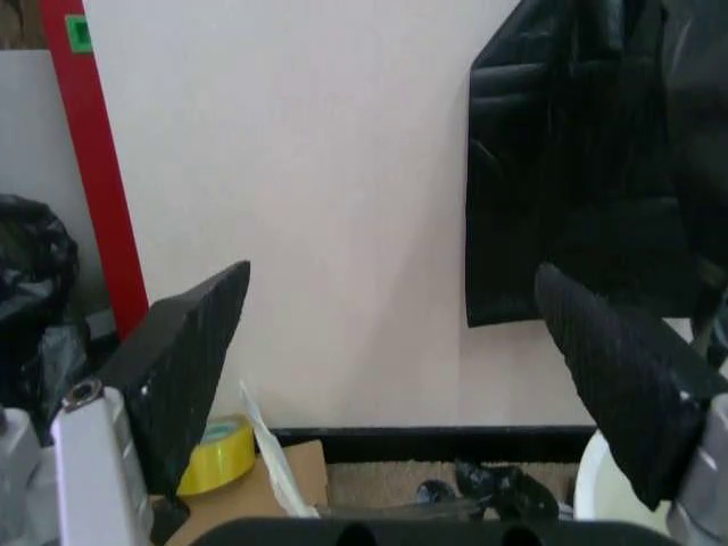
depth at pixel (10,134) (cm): 64.4
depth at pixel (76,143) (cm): 59.8
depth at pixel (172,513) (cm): 47.5
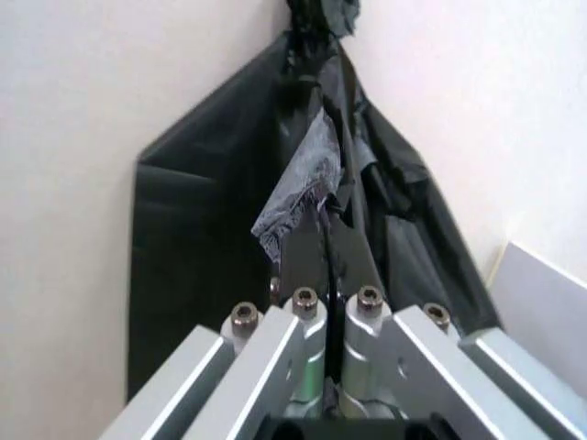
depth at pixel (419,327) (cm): 7.5
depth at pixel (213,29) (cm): 27.4
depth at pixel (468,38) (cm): 40.7
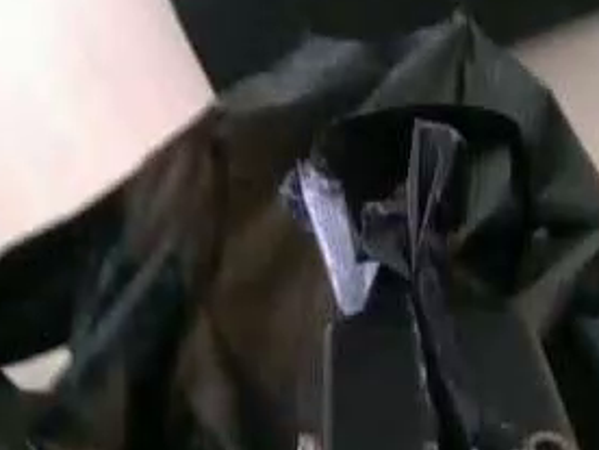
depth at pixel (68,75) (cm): 57.5
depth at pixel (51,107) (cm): 59.8
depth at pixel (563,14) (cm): 41.4
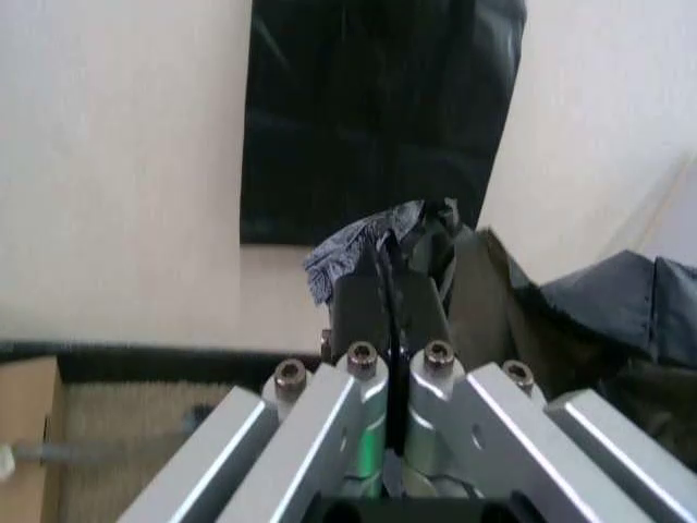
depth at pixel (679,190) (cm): 58.6
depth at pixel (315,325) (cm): 54.3
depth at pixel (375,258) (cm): 13.8
